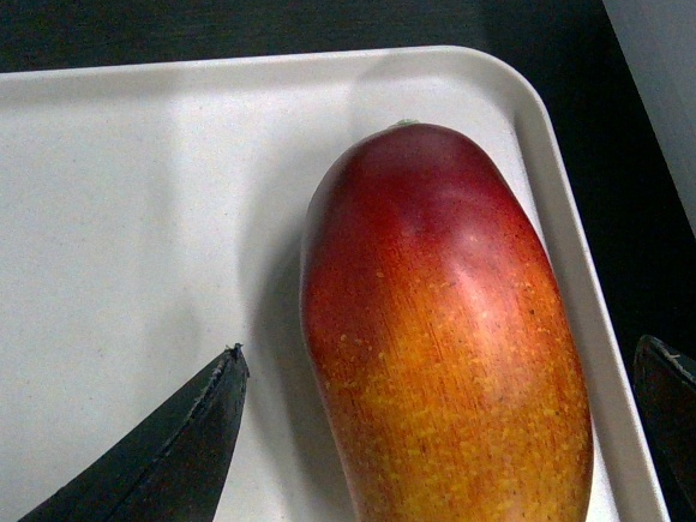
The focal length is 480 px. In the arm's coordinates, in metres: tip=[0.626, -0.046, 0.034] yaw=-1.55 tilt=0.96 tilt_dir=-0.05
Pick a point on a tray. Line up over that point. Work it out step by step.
Tray: pixel (145, 186)
Spot straight below the gripper: (438, 352)
Offset right in the image ≈ -0.087 m
Offset up in the image ≈ 0.063 m
Image right, in the arm's axes = (cos(yaw), sin(yaw)) = (cos(-1.55), sin(-1.55)) = (0.021, -1.000)
Image up, in the arm's axes = (-sin(yaw), cos(yaw)) = (1.000, 0.021)
Move = offset right × image right + offset up × image up = -0.087 × (0.021, -1.000) + 0.063 × (1.000, 0.021) = (0.061, 0.088) m
New position = tip + move = (0.626, -0.046) + (0.061, 0.088) = (0.687, 0.042) m
Distance to move = √(0.061² + 0.088²) = 0.107 m
Lined up before the move (within 0.02 m)? 0.107 ≥ 0.02, so no
